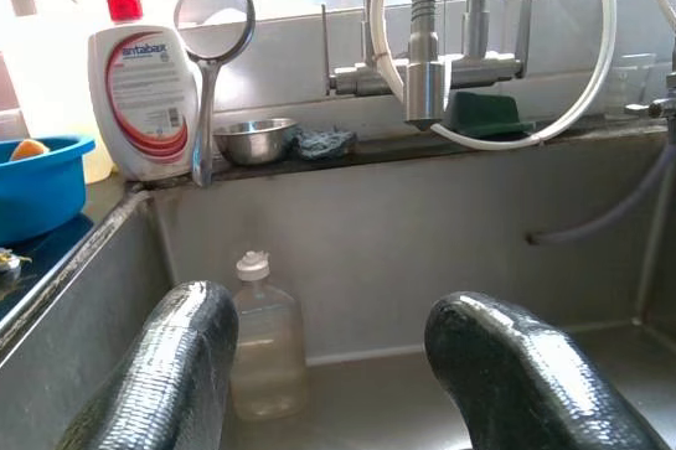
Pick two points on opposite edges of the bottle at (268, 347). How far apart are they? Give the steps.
Physical size: about 17.0 cm
Edge pixels: (268, 254), (268, 418)
Size in pixels = 418 - 254 = 164 px
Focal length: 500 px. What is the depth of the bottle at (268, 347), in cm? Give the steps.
Depth = focal length * physical size / size in pixels = 500 * 17.0 / 164 = 51.8 cm
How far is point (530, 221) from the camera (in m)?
0.53
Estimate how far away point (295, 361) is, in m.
0.51
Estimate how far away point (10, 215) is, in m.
0.32
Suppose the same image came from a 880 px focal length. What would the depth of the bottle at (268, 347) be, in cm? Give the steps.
Depth = focal length * physical size / size in pixels = 880 * 17.0 / 164 = 91.2 cm
